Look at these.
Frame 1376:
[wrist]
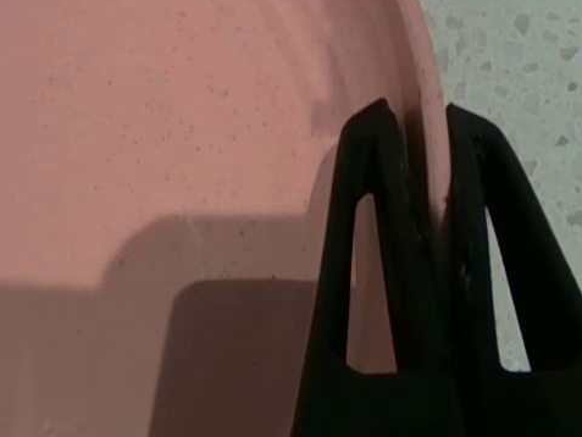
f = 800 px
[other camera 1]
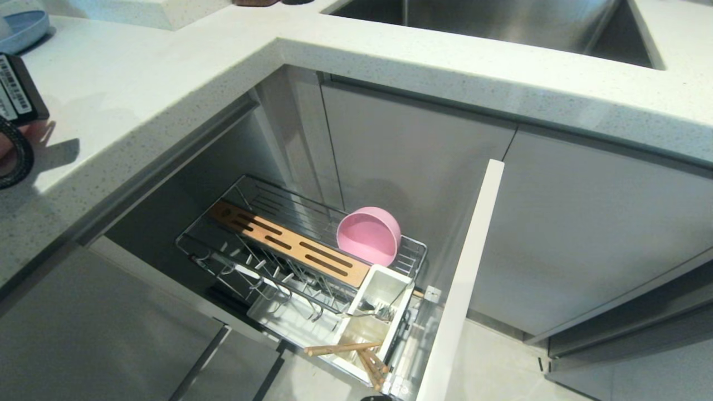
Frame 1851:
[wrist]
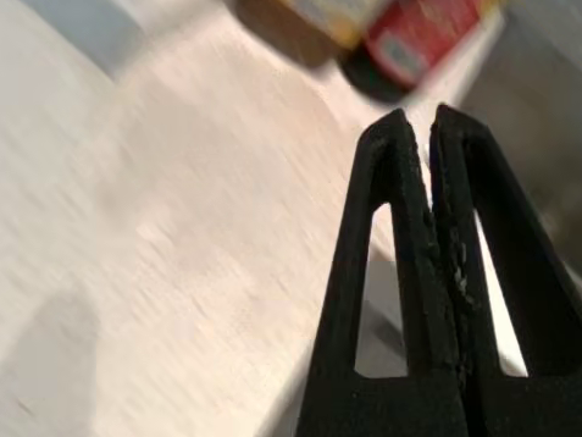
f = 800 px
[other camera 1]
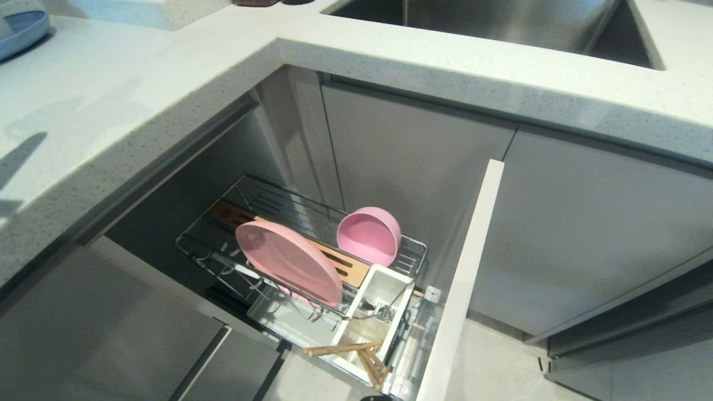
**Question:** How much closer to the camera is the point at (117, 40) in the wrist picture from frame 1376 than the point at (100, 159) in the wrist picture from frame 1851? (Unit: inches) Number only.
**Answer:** 9.2

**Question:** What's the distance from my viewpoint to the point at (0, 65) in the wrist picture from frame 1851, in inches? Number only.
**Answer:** 15.1

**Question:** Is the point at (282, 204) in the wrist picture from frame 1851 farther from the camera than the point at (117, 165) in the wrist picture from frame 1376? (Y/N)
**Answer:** Y

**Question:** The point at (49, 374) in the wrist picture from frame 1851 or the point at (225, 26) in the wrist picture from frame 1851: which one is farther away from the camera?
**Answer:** point at (225, 26) in the wrist picture from frame 1851

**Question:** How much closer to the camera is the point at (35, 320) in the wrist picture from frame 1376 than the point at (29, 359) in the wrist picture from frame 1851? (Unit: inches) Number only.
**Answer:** 6.5

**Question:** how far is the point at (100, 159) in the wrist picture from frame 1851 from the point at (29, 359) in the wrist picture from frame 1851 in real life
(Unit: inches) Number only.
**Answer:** 4.3

